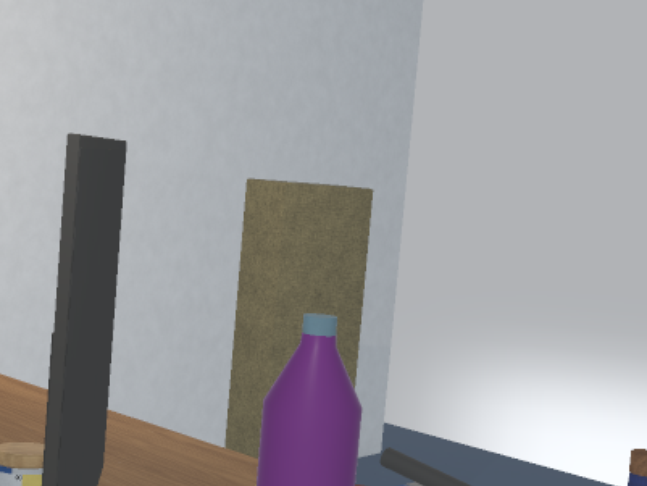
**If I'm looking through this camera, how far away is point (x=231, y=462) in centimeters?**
approx. 197 cm

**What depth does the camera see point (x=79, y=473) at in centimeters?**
approx. 112 cm

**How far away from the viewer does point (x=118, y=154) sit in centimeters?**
approx. 132 cm

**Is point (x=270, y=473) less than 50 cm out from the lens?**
no

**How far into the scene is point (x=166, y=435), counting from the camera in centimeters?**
approx. 212 cm

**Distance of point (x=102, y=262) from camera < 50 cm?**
no

